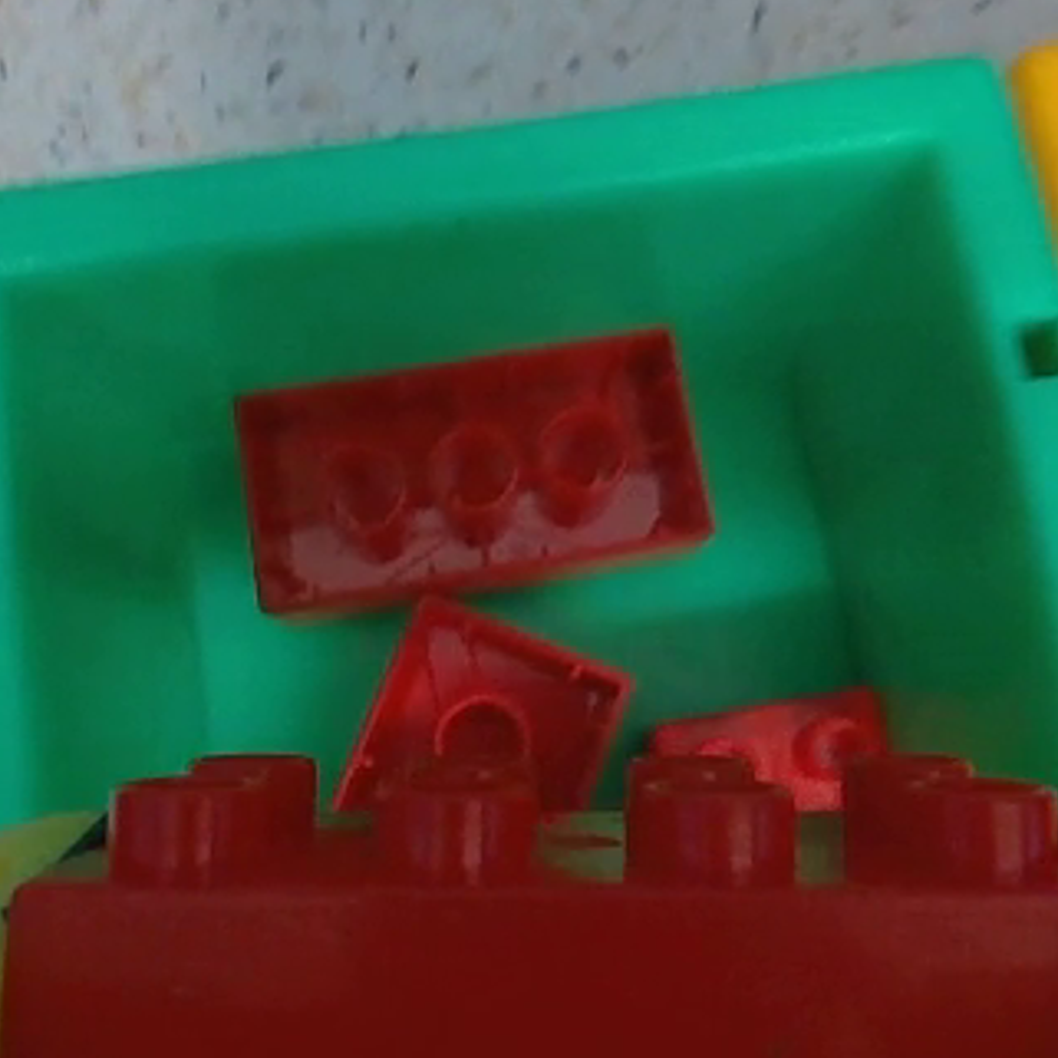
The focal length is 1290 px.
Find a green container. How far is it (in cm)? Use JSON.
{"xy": [838, 245], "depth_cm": 16.2}
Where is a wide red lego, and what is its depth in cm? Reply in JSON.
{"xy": [499, 469], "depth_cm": 18.3}
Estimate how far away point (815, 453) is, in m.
0.199
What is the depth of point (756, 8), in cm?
23.2
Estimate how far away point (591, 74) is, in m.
0.226
